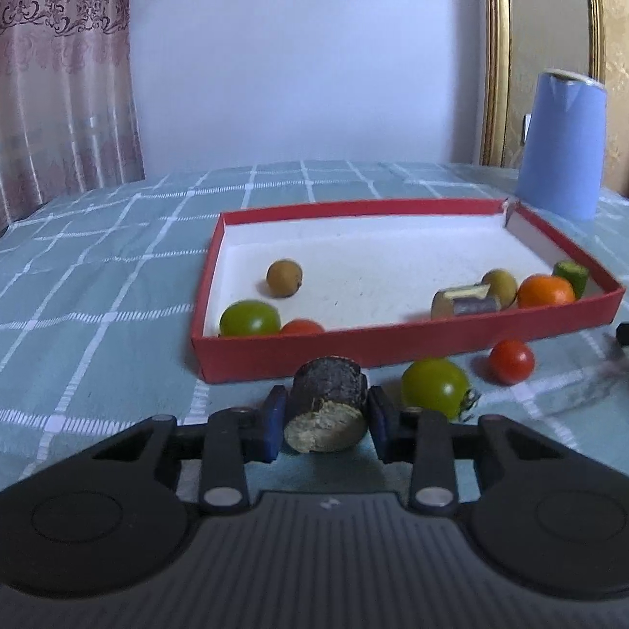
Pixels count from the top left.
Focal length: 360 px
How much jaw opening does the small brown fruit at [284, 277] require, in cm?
~2.6 centimeters
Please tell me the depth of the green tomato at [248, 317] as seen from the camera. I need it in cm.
~18.9 centimeters
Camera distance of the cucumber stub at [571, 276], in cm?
~23.9 centimeters
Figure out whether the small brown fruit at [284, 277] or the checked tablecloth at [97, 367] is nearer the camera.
the checked tablecloth
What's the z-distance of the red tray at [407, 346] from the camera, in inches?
~7.5 inches
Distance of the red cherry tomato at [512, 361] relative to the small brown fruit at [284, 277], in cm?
~15.6 centimeters
